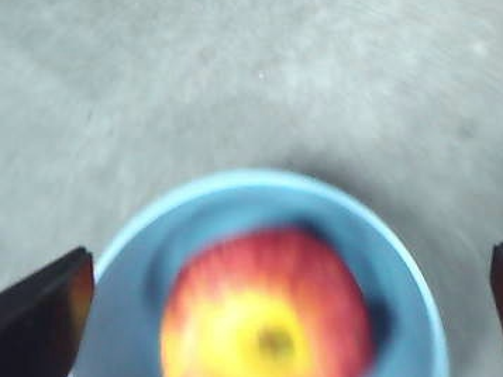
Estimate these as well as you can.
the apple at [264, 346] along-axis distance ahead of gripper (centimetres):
5.2
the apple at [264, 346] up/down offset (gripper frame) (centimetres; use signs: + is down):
+6.6
